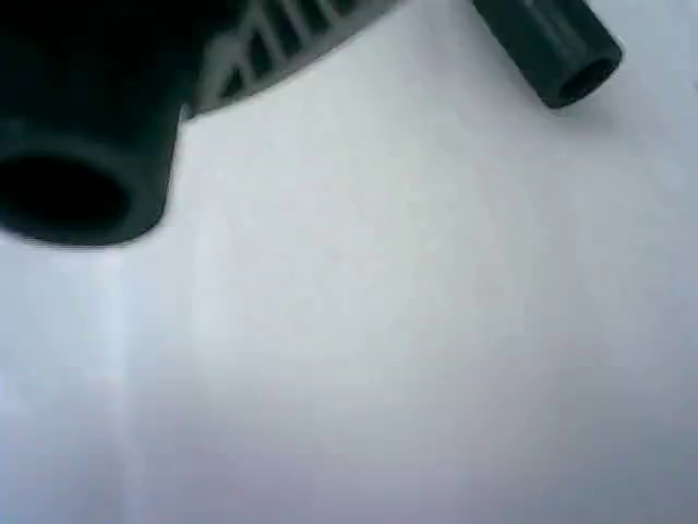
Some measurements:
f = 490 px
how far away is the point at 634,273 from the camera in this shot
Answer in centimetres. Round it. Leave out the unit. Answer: 10
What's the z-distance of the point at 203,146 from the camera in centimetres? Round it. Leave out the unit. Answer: 8
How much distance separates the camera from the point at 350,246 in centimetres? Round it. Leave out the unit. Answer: 8
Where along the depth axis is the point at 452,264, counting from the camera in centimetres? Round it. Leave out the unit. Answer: 9
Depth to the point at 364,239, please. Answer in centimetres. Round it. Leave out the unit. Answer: 8
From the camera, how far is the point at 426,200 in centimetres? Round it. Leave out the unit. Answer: 9
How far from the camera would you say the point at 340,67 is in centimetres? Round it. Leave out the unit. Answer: 9
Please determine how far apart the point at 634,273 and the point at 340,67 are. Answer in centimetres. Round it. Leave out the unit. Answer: 7
